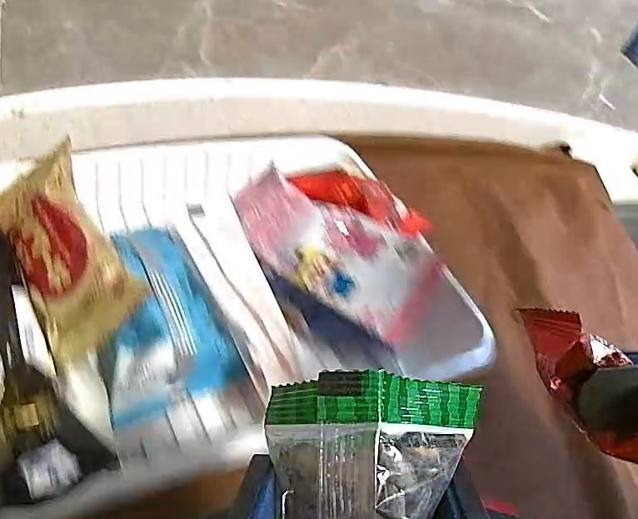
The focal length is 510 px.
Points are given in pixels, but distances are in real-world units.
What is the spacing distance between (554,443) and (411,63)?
12.03 inches

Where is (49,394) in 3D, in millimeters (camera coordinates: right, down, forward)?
(-101, 45, 171)

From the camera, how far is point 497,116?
1.644 feet

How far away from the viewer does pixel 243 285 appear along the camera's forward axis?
0.819 ft

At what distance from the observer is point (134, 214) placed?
30.7cm

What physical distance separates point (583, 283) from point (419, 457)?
404 mm

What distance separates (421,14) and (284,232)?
22.4cm

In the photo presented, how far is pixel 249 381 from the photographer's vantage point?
0.234 meters

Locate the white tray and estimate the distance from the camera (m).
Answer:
[440, 349], 0.296 m

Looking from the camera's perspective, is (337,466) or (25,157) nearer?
(337,466)

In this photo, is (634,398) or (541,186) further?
(541,186)

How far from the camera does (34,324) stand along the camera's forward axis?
18.4cm

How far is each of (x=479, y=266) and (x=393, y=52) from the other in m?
0.180

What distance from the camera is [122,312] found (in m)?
0.202

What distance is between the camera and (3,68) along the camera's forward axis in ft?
0.817

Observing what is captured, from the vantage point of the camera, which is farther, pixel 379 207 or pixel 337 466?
pixel 379 207

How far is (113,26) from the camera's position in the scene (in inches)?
10.63

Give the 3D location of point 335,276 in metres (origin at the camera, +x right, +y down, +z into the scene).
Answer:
(0.008, 0.008, 0.252)
